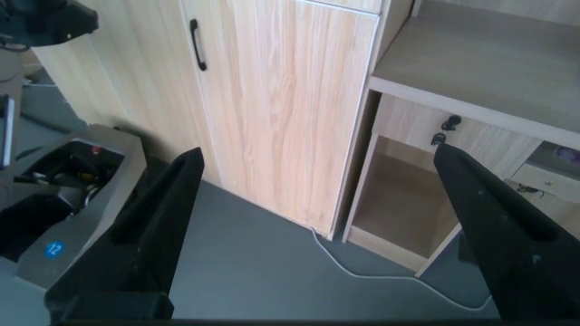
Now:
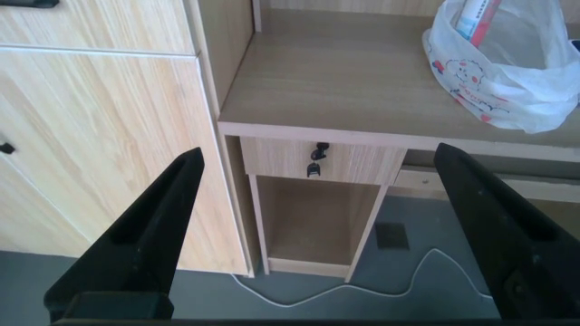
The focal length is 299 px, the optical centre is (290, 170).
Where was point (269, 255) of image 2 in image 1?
[353, 223]
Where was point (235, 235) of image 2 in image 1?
[335, 190]
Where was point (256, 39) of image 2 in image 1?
[410, 22]
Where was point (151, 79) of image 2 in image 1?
[334, 29]
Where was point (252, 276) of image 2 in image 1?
[330, 239]
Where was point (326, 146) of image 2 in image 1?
[458, 121]
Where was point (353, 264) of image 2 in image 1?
[430, 261]
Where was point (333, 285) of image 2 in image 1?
[402, 274]
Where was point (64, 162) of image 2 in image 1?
[234, 87]
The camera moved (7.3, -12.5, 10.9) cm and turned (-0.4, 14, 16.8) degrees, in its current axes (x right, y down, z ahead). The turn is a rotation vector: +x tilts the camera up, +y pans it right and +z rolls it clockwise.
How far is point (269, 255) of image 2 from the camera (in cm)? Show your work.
Same point in image 1: (353, 223)
Lens distortion: small
With the camera's turn undone = (353, 223) rotated by (0.4, -14, -16.8) degrees = (292, 210)
Parallax in y = 210 - 255 = -45 px
Pixels from centre = 210 - 170 = 40 px
Depth = (focal length * move down - pixels from centre * move ahead) / parallax = (299 * (-12.5) - 40 * 10.9) / (-45) = (-3737.5 - 436) / (-45) = -4173.5 / (-45) = 92.7 cm
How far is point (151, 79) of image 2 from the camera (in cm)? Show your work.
Same point in image 1: (334, 29)
Lens distortion: small
With the camera's turn undone = (334, 29) rotated by (0.4, -14, -16.8) degrees = (218, 29)
Parallax in x = 218 - 151 = 67 px
Pixels from centre = 218 - 290 = -72 px
Depth = (focal length * move right - pixels from centre * move ahead) / parallax = (299 * 7.3 - (-72) * 10.9) / 67 = (2182.7 - (-784.8)) / 67 = 2967.5 / 67 = 44.3 cm
